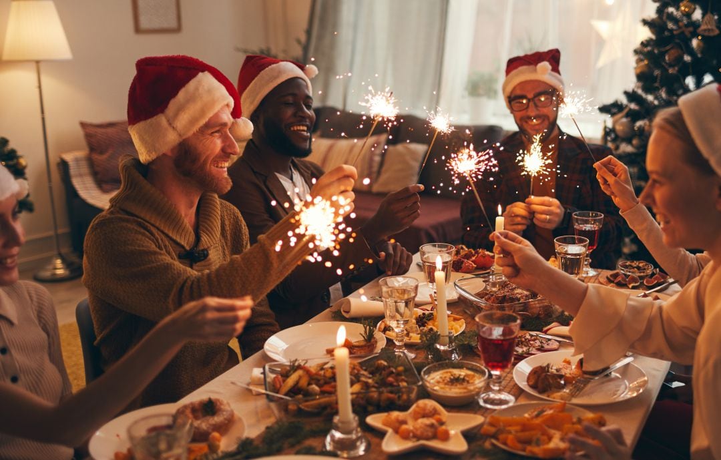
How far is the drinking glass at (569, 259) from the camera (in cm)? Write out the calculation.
Endpoints: (575, 235), (575, 277)
True size ≈ 13.3 cm
Apparent size = 277 − 235 = 42 px
Focal length ≈ 690 px
Depth = focal length × true size / apparent size = 690 × 13.3 / 42 = 218.5 cm
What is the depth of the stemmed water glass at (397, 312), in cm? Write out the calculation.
Endpoints: (399, 276), (399, 352)
True size ≈ 19.7 cm
Apparent size = 352 − 276 = 76 px
Depth = focal length × true size / apparent size = 690 × 19.7 / 76 = 178.9 cm
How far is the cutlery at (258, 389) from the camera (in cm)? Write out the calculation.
Endpoints: (231, 383), (292, 399)
True size ≈ 13.9 cm
Apparent size = √((292 − 231)² + (399 − 383)²) = 63 px
Depth = focal length × true size / apparent size = 690 × 13.9 / 63 = 152.2 cm
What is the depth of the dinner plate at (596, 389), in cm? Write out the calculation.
Endpoints: (514, 368), (644, 389)
True size ≈ 30.0 cm
Apparent size = √((644 − 514)² + (389 − 368)²) = 132 px
Depth = focal length × true size / apparent size = 690 × 30.0 / 132 = 156.8 cm
